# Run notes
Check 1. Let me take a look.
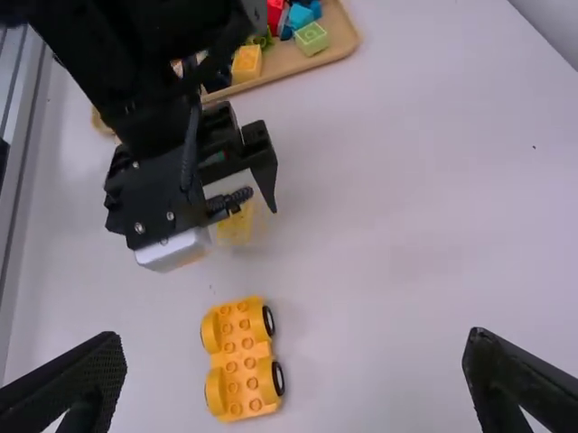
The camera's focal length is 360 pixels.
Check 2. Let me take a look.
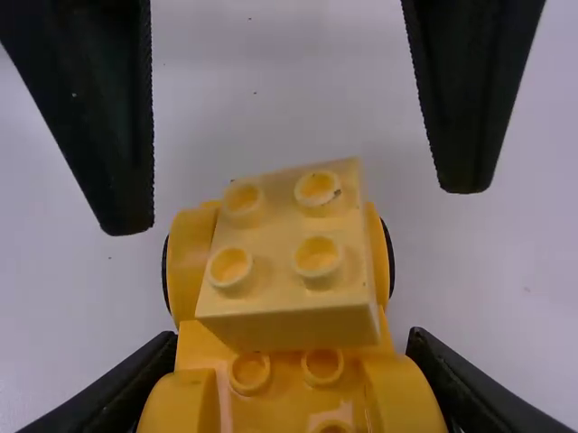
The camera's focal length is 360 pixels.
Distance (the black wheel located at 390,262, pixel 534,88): 16.0 cm
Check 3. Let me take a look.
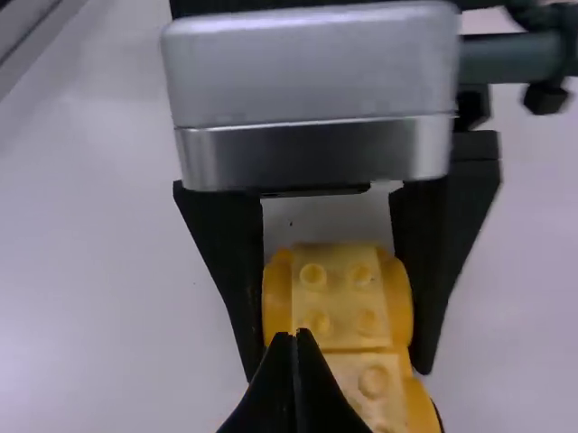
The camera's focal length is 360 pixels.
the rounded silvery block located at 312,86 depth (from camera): 6.8 cm
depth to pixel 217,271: 11.8 cm
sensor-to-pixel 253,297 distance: 12.3 cm
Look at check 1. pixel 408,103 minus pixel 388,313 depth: 9.8 cm
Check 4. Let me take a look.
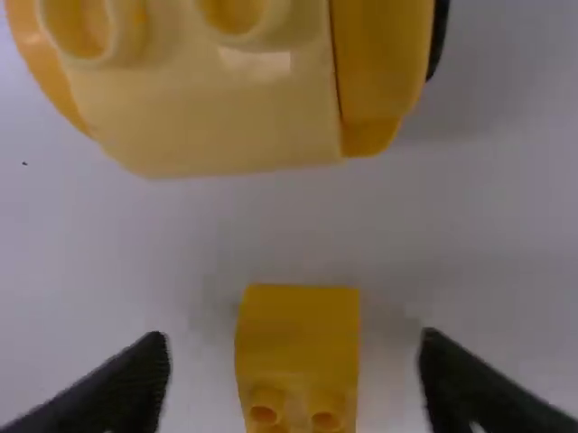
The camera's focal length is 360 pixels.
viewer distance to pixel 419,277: 9.2 cm
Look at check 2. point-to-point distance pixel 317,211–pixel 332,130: 10.6 cm
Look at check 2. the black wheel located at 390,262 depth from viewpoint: 9.7 cm
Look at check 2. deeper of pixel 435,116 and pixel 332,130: pixel 332,130
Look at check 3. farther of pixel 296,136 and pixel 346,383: pixel 346,383
